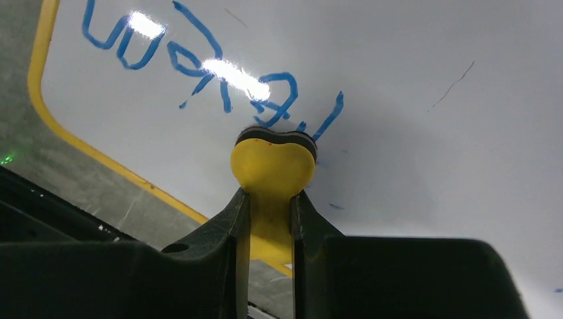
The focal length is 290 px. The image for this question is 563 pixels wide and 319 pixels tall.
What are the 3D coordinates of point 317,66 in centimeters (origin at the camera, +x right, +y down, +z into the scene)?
(1.3, -3.8, 12.1)

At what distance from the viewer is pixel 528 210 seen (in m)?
0.140

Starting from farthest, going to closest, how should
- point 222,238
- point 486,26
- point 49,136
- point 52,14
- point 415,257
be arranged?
point 49,136 > point 52,14 > point 486,26 > point 222,238 > point 415,257

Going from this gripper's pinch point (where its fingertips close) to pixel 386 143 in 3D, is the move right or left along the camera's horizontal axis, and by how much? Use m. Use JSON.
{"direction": "right", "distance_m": 0.052}

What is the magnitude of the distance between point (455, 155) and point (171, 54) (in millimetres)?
136

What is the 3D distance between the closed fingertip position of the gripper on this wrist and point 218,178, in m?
0.032

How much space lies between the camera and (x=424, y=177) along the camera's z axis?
13.9cm

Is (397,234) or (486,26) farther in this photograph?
(397,234)

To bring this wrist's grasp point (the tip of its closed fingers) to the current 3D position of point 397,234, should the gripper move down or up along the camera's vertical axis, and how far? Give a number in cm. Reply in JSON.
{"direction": "down", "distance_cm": 2.3}

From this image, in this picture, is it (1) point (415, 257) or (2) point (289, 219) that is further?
(2) point (289, 219)

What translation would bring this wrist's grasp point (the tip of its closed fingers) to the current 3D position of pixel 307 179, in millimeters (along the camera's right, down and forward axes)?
(15, -9, -23)

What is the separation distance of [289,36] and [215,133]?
0.058 meters

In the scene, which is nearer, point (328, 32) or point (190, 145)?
point (328, 32)

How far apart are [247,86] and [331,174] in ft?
0.194

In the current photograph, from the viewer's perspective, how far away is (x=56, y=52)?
0.441 feet

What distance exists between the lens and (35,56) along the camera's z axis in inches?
5.41

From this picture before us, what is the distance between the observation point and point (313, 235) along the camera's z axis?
8.4 centimetres

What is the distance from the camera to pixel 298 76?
4.86 inches

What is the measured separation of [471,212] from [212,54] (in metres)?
0.146

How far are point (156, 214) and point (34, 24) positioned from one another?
113 mm

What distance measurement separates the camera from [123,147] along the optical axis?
0.154 metres

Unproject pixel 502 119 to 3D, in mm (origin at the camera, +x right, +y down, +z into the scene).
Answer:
(92, -16, 121)

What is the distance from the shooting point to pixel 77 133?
0.154 metres

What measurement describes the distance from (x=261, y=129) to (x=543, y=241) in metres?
0.155

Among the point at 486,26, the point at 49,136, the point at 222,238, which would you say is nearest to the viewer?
the point at 222,238

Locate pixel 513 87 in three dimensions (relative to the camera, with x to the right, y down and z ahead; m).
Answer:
(0.091, -0.028, 0.114)

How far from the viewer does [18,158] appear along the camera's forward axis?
17.2 centimetres
